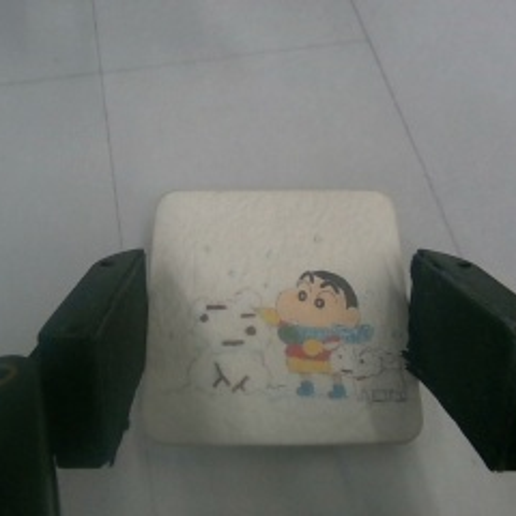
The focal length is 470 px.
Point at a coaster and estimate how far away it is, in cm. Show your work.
Position in the image: (278, 284)
Edges: (149, 318), (405, 318)
Size in pixels = 405 - 149 = 256 px
Physical size ~ 4.8 cm
Distance from the camera = focal length * physical size / size in pixels = 470 * 4.8 / 256 = 8.8 cm
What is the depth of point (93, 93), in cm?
14.8
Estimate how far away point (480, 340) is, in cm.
6.9
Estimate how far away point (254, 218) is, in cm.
9.5
